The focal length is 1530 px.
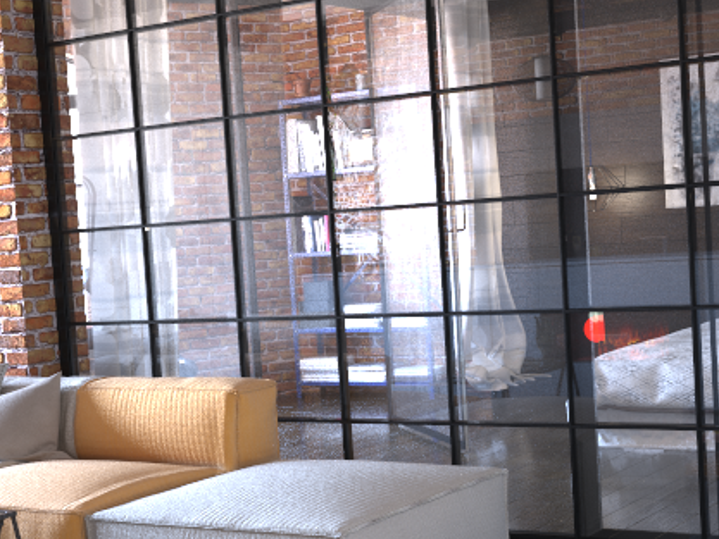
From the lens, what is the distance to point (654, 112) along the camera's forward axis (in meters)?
4.87

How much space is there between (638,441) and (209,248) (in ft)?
5.80

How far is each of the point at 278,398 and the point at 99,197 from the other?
3.68 ft

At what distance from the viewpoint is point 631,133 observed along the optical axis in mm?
4907

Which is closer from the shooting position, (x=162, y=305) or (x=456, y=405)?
(x=456, y=405)

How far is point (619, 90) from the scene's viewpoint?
194 inches

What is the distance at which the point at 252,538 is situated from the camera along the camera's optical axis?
4.12 m

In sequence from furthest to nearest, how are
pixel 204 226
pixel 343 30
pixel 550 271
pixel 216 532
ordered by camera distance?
pixel 204 226
pixel 343 30
pixel 550 271
pixel 216 532

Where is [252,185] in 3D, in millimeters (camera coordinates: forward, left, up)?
(5634, 395, 310)

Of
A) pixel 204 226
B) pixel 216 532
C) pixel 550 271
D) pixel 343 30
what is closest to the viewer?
pixel 216 532

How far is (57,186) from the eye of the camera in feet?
20.0

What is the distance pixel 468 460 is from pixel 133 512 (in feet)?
4.43

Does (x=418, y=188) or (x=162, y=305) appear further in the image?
(x=162, y=305)

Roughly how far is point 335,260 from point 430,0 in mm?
955

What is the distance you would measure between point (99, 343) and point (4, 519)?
6.36 ft

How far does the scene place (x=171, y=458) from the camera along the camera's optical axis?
17.0 feet

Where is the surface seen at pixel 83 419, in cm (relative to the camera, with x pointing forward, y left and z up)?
(536, 98, -53)

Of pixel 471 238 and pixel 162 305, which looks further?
pixel 162 305

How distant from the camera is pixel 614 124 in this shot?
4.93 m

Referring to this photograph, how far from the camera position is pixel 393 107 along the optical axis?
17.5 ft

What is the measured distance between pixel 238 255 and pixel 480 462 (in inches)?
47.2

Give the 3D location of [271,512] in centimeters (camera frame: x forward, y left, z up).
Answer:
(420, 24, -67)

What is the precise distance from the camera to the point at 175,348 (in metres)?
5.86
